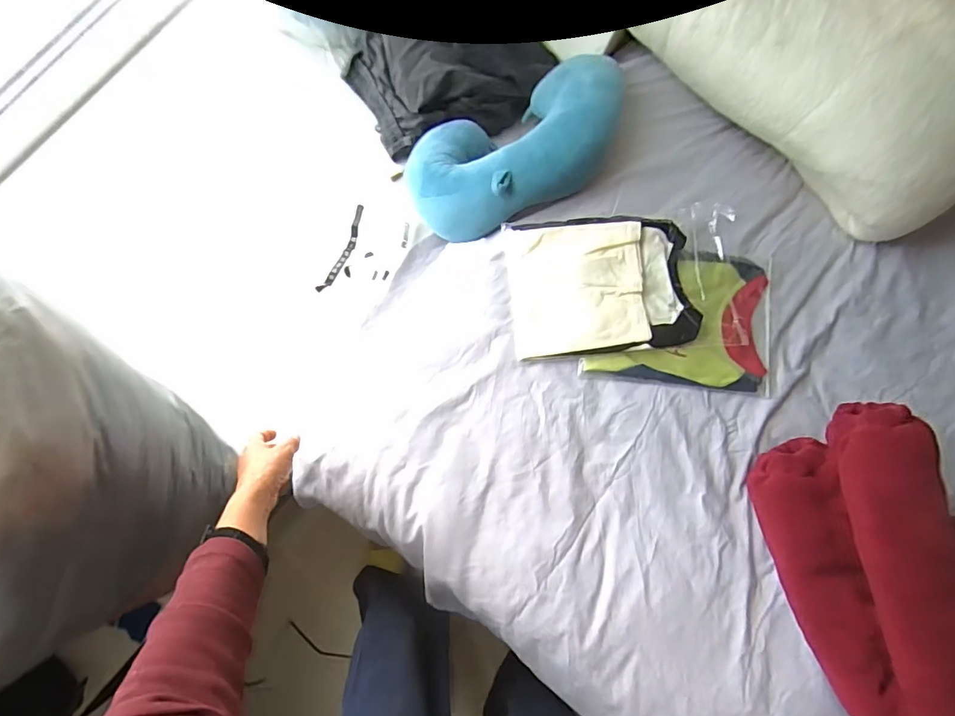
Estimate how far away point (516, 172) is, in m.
0.678
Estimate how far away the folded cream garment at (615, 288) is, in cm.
68.6
